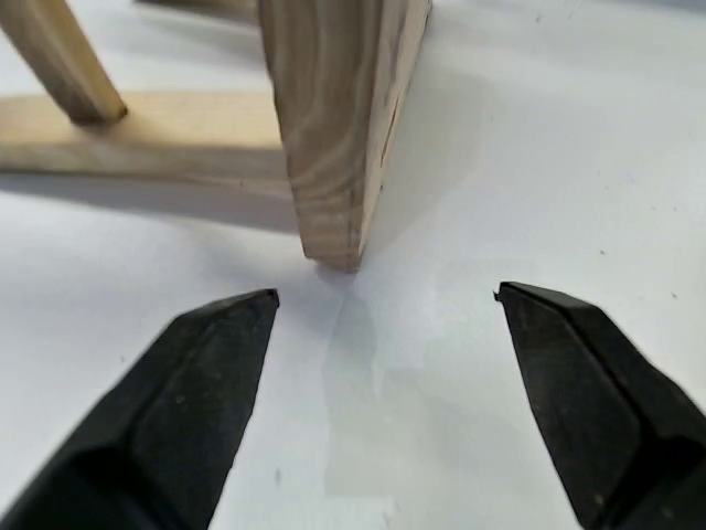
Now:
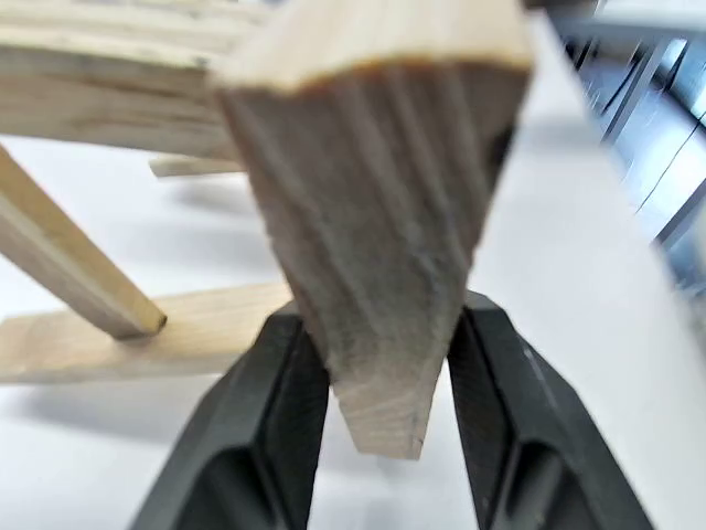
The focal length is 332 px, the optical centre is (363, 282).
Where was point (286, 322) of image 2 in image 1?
on the gripper
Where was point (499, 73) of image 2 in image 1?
out of view
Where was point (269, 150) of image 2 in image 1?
moved
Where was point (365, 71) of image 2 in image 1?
out of view
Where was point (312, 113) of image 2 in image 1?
out of view
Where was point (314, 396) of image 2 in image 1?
on the gripper
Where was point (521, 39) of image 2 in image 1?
out of view
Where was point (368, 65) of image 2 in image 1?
out of view
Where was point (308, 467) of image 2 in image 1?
on the gripper
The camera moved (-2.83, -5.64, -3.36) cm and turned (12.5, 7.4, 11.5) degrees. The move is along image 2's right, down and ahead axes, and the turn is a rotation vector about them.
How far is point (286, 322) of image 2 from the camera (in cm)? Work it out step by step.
Match in image 1: it moves with the camera, so can't triangulate
Estimated depth ≈ 6.8 cm
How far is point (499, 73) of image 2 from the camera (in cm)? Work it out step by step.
Match in image 1: out of view, so can't triangulate
Estimated depth ≈ 3.6 cm
